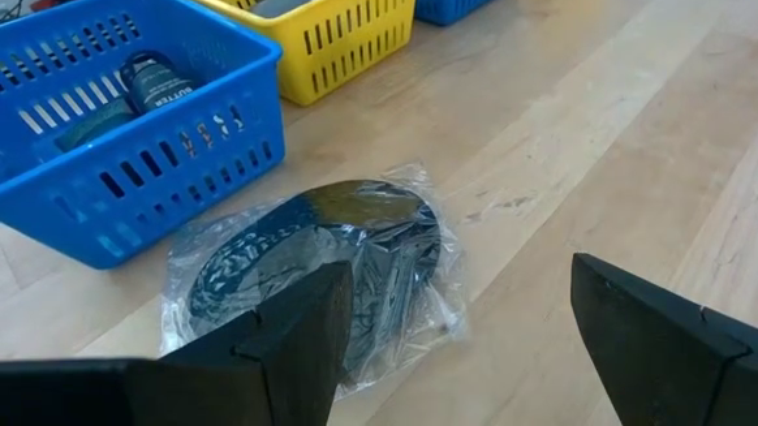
Identify whether the dark bottle located at (158, 86) is left or right of the gripper in the image.
(A) left (B) right
Answer: A
Up or down, going by the wrist camera, to point the end effector at the dark bottle located at (158, 86)?
(A) down (B) up
Answer: B
how much do i slide the jaws over and up or down so they're lined up on the blue bin located at (97, 198)
(A) 12.4 centimeters to the left / 0.5 centimeters up (B) 12.4 centimeters to the right / 0.5 centimeters up
Answer: A
if the hand moves 6 centimeters straight ahead, does it still fall short of the blue bin located at (97, 198)
(A) No (B) Yes
Answer: A
